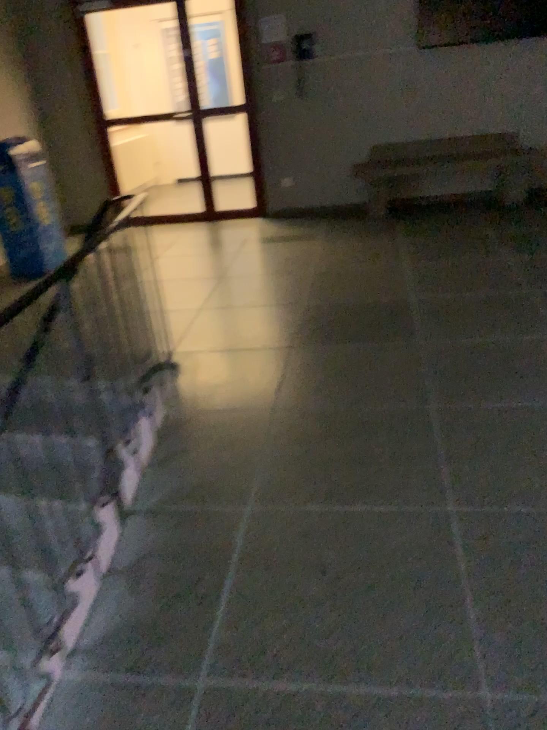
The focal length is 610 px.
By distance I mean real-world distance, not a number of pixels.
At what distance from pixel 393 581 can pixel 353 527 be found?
258 mm

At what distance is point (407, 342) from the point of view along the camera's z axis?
3250mm

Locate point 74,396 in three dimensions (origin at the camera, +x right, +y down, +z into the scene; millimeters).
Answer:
(-1068, 212, 3295)

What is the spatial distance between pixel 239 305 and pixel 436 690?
9.54 feet

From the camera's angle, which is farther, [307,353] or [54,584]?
[307,353]

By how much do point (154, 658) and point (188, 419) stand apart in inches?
49.9

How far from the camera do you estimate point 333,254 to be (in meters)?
4.95

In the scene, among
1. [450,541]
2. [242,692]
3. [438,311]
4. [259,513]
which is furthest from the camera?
[438,311]

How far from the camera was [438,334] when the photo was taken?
3305 mm

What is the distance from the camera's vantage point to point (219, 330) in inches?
145

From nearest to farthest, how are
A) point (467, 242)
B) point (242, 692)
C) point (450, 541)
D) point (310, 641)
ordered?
point (242, 692) < point (310, 641) < point (450, 541) < point (467, 242)

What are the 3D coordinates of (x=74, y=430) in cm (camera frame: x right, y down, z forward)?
(-102, 38, 314)

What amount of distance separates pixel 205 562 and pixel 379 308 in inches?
87.2

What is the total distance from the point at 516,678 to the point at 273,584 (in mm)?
683

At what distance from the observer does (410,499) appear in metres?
2.10

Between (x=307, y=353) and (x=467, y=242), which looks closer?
(x=307, y=353)

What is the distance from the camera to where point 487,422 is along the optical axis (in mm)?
2486

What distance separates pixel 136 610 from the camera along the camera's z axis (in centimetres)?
178

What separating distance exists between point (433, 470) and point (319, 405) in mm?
674

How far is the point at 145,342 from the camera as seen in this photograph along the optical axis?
314 cm

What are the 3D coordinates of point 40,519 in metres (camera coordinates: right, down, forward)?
(-1.11, 0.77, 2.91)

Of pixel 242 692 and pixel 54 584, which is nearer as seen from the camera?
pixel 242 692

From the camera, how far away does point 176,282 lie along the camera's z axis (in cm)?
467
